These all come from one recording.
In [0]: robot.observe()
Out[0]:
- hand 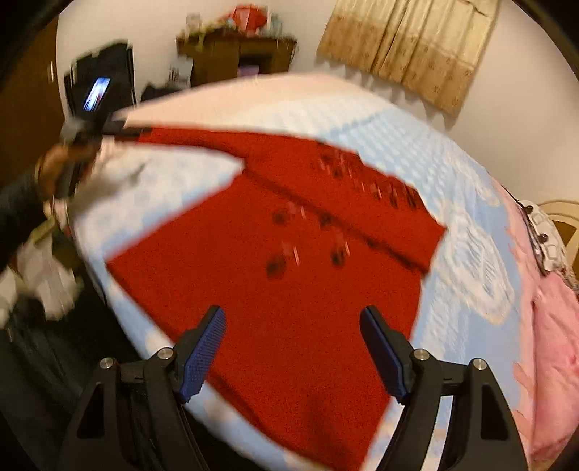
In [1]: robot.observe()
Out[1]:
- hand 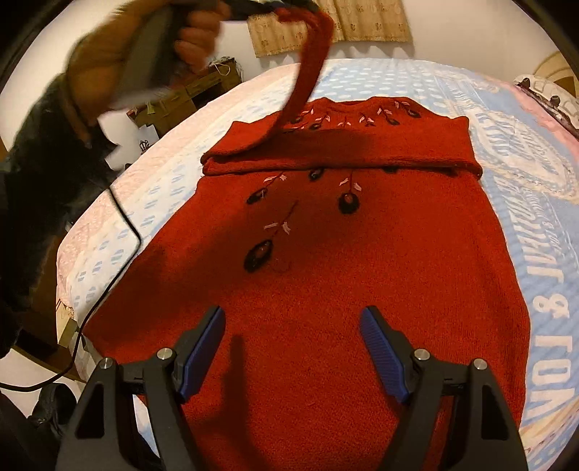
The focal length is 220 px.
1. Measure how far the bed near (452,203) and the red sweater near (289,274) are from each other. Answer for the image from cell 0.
Roughly 54.1 cm in a straight line.
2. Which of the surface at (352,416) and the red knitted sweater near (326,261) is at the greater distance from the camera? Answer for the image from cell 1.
It's the red knitted sweater near (326,261).
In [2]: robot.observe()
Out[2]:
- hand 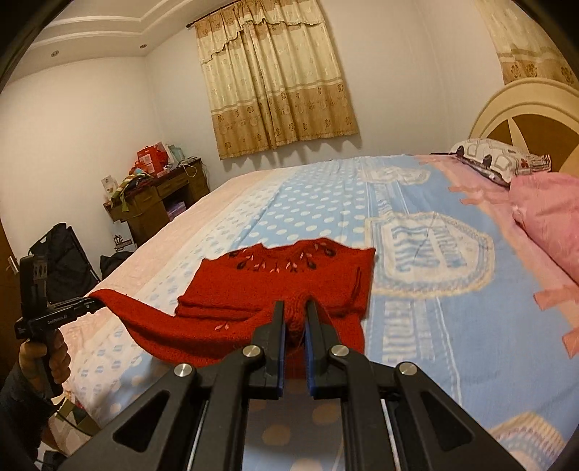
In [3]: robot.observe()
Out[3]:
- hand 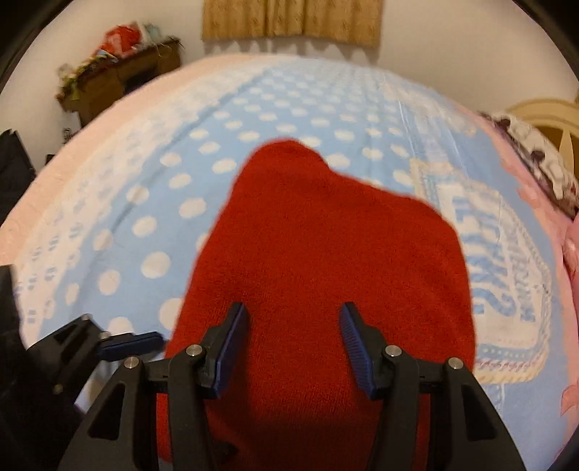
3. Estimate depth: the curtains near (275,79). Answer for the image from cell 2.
Somewhere near 171.5 cm.
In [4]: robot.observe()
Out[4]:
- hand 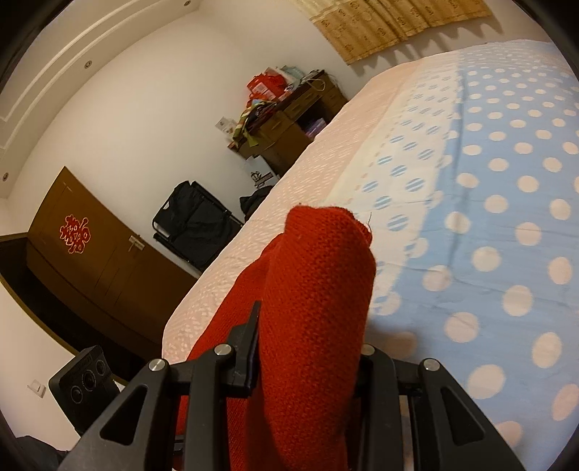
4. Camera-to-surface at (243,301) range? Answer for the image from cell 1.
Looks like 14.3 cm.
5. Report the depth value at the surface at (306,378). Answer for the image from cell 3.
Looks like 10.3 cm.
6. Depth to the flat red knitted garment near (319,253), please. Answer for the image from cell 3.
14.4 cm from the camera.
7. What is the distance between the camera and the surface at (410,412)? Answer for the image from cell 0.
Somewhere near 4.5 cm.
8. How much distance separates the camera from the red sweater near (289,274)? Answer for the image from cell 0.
Estimated at 26.0 cm.
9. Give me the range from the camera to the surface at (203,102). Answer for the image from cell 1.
Close to 178.9 cm.
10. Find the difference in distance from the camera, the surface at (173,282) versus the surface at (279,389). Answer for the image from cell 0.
by 4.5 cm
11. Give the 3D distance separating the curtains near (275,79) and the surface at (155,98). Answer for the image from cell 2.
The distance is about 181.0 cm.
